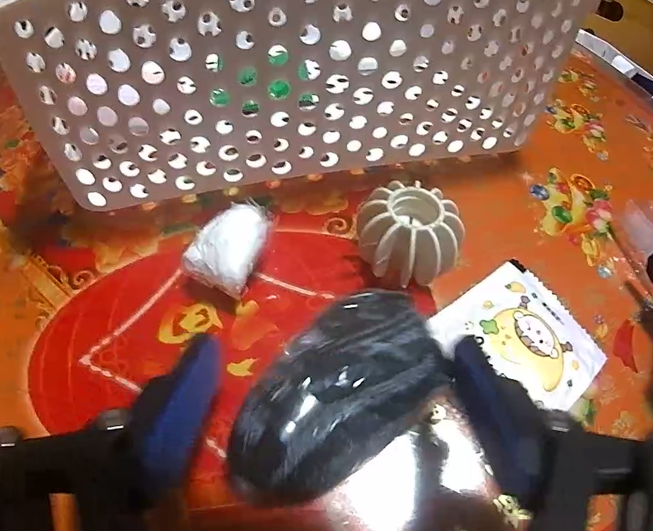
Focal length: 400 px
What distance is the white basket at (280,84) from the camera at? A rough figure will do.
0.14 m

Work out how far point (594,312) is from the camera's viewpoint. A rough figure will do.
0.16 m

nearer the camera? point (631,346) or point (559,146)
point (631,346)

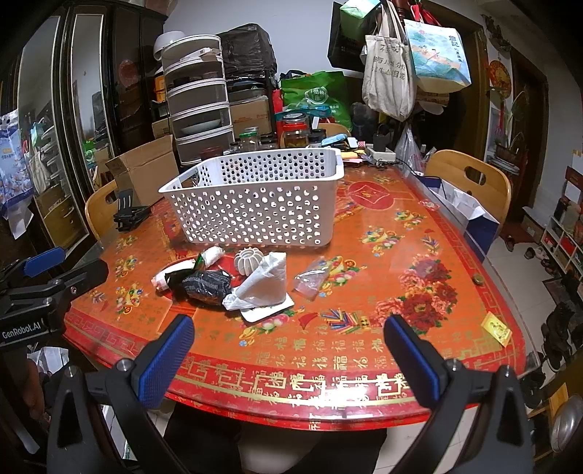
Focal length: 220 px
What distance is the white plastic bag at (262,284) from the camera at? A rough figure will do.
0.24 m

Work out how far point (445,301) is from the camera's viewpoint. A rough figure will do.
0.24 m

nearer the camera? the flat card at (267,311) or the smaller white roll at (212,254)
the flat card

